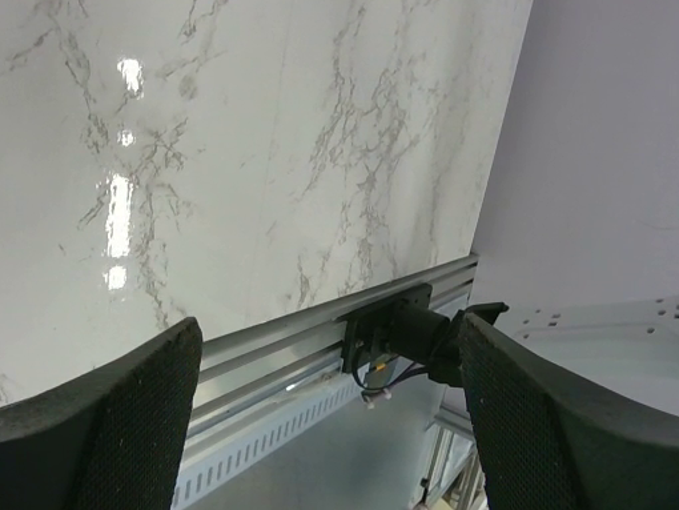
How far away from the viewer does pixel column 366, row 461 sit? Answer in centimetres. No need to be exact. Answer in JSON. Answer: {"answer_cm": 71}
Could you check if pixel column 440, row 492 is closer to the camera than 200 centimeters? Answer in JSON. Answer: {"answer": true}
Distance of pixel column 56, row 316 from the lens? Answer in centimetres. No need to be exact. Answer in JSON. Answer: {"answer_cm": 27}
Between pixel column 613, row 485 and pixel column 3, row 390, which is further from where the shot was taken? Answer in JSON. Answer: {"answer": "pixel column 3, row 390"}
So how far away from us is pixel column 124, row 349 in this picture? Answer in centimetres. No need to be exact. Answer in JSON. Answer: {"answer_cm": 31}
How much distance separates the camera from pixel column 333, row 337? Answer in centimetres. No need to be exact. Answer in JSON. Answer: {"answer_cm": 53}
